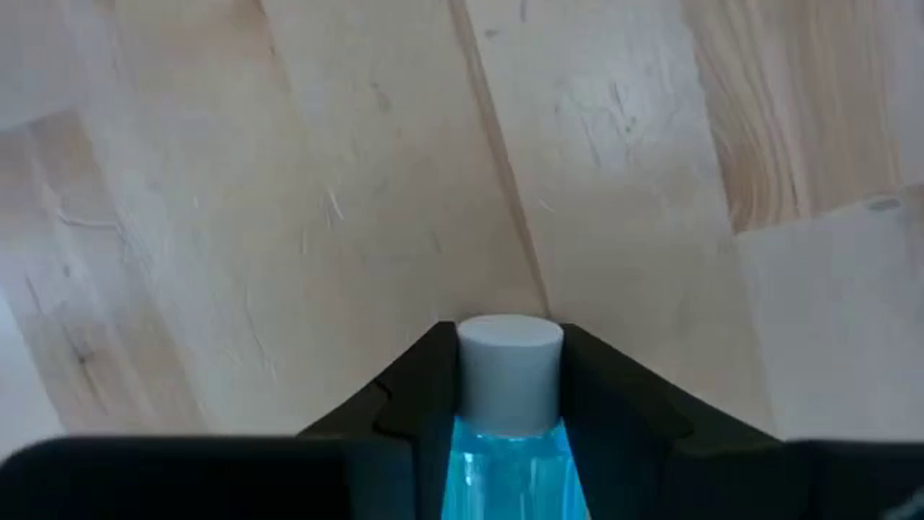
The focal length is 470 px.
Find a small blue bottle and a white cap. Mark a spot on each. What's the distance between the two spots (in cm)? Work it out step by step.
Small blue bottle: pixel (511, 478), depth ≈ 9.9 cm
White cap: pixel (511, 344), depth ≈ 9.0 cm
Difference across the image ≈ 3.0 cm
Depth difference = 9.9 − 9.0 = 0.9 cm
Total distance = √(difference across the image² + depth difference²) = √(3.0² + 0.9²) = 3.1 cm
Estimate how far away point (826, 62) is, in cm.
9.2
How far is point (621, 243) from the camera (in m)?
0.102
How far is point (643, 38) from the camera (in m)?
0.095
